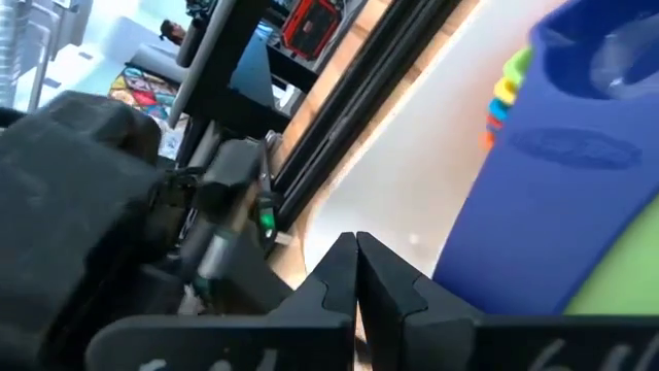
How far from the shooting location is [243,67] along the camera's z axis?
71.0 centimetres

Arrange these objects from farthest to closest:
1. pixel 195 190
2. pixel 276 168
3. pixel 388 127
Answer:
pixel 276 168
pixel 388 127
pixel 195 190

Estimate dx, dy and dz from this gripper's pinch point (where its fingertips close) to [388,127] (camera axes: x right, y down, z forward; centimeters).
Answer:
(2.2, -4.9, 6.4)

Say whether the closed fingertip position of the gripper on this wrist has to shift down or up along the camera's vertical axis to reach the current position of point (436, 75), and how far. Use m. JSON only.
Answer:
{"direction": "up", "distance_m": 0.072}

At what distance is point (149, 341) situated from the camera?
1.38 inches

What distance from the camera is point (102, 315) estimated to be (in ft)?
0.341

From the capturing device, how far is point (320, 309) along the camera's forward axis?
6.0 cm

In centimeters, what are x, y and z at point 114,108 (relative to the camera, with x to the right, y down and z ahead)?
(-6.0, -2.2, 9.5)

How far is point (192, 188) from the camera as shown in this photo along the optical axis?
14.7 cm

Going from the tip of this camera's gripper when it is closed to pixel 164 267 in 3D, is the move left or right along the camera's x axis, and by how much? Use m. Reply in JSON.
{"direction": "left", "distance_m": 0.071}

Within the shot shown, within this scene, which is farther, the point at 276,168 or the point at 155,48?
the point at 155,48

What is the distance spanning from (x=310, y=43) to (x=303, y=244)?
9.466 ft

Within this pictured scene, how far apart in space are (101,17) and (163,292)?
5311 mm

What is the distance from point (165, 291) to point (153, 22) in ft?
16.556

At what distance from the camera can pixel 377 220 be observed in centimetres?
19.8

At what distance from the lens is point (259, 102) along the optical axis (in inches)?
24.73

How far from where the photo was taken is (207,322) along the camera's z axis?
0.115 feet

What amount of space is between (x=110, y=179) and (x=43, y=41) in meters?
5.425

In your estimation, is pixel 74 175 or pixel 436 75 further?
pixel 436 75

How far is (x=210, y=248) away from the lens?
5.37 inches

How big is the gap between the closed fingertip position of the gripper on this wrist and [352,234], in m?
0.007

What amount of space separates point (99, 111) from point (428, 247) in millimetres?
178

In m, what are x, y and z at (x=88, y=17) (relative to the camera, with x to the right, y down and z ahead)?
(-2.952, -2.097, 4.113)

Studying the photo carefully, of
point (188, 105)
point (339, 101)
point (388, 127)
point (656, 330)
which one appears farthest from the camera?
point (188, 105)

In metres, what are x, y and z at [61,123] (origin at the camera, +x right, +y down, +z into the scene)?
(-0.069, -0.016, 0.086)

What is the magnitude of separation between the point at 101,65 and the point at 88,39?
0.323 metres
